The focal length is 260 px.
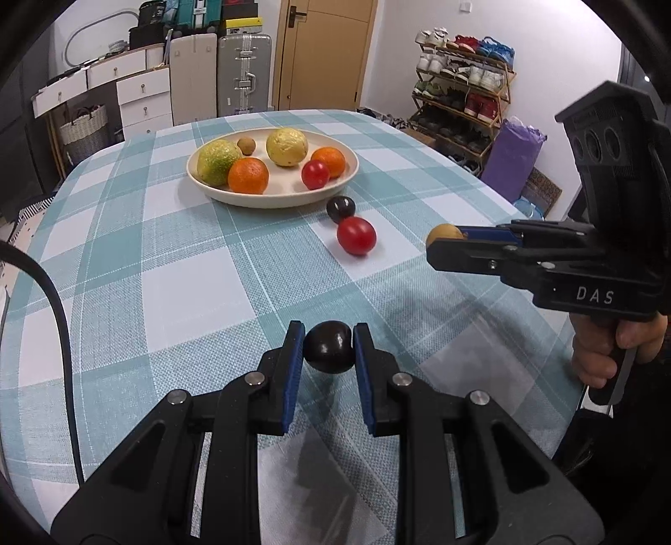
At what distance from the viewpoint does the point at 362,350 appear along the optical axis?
0.098 m

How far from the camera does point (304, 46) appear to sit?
160.8 cm

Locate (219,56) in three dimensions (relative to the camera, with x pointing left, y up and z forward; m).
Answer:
(0.646, 1.222, 1.061)

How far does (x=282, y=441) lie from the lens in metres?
0.106

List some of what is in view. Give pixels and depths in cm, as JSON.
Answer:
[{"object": "desk", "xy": [168, 277], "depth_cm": 16.6}, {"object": "dark plum", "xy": [328, 347], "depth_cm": 10.8}]

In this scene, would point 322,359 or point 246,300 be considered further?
point 246,300

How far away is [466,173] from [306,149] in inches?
11.83

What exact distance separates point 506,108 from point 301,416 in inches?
73.45

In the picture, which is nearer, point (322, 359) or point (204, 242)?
point (322, 359)

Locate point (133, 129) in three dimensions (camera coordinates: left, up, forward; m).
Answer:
(1.190, 0.809, 1.080)

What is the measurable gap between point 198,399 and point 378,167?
34.2cm

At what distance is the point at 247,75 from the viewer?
1225mm

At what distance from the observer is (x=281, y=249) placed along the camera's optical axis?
20.2 cm

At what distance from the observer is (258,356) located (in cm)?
13.8

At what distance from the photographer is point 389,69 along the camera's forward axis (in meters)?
1.819

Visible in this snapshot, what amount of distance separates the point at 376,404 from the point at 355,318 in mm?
95

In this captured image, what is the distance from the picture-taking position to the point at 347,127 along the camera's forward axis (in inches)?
18.28

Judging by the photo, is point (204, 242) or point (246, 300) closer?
point (246, 300)
